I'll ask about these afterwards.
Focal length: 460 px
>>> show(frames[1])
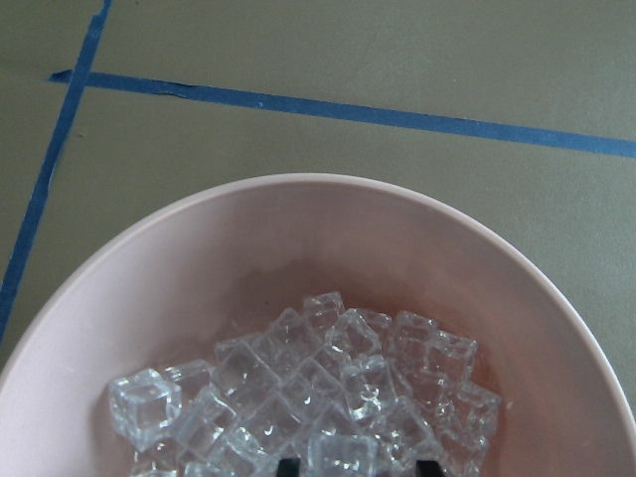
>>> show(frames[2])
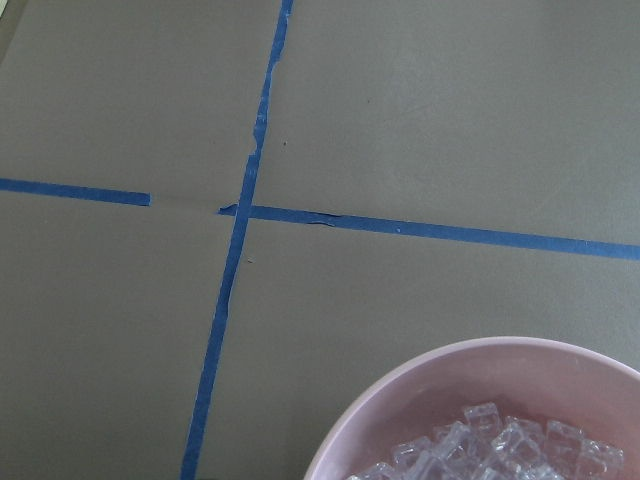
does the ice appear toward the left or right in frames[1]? left
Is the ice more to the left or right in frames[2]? right
